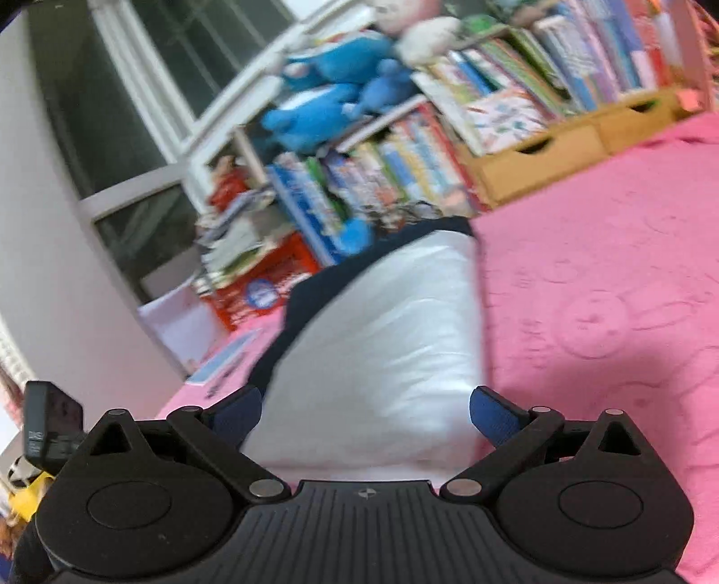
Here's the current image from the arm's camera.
- more remote of the spot at (327,188) and the spot at (565,119): the spot at (327,188)
- farther from viewpoint the spot at (646,220) vs the spot at (405,164): the spot at (405,164)
- camera range to the spot at (124,234): 701 mm
